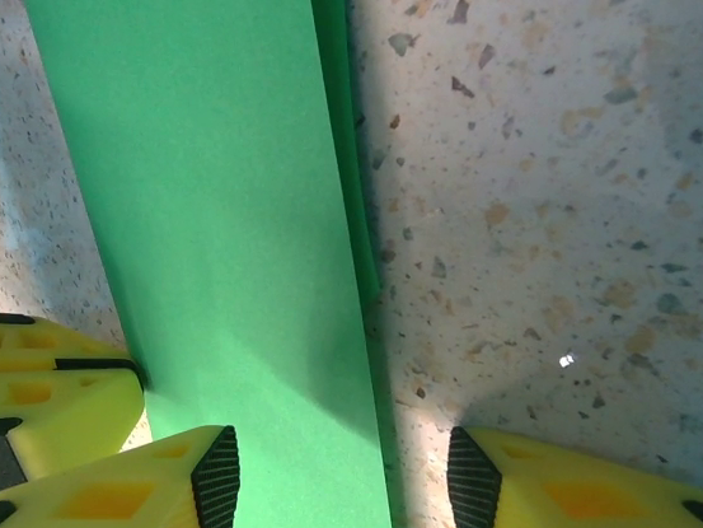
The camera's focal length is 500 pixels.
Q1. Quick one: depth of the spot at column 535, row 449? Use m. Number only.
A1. 0.08

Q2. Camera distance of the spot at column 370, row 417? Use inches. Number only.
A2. 4

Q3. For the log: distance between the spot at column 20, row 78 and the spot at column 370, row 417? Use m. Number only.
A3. 0.14

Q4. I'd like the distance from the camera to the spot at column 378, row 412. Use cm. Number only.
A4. 10

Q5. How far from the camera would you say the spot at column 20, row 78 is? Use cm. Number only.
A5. 15

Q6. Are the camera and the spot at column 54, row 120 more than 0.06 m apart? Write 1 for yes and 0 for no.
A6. 1

